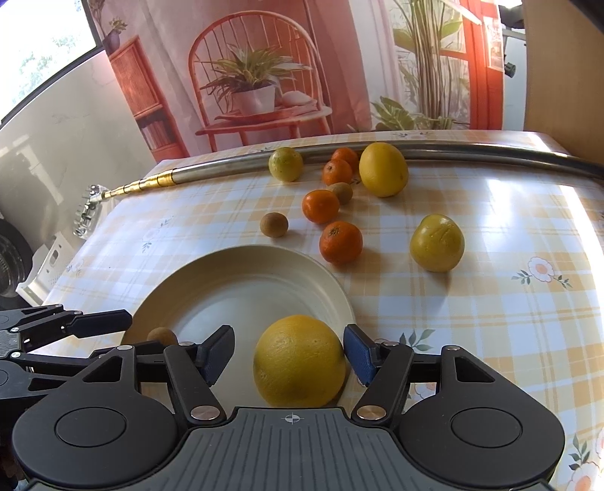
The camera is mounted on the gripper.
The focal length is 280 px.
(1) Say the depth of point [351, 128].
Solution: 0.741 m, roughly.
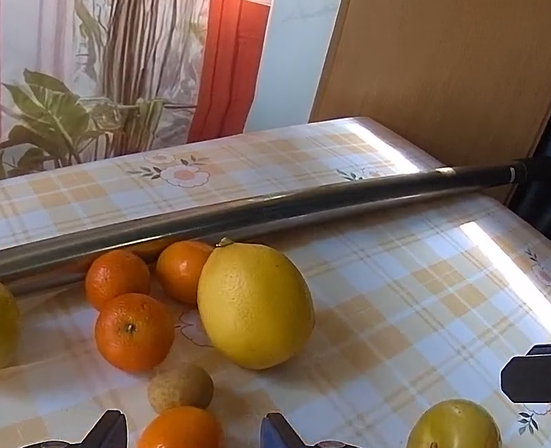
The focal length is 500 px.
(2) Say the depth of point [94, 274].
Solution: 0.240 m, roughly.
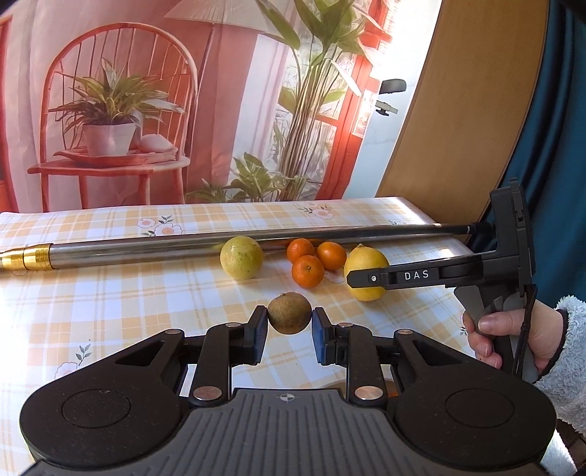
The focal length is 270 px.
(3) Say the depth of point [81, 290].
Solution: 0.226 m, roughly.
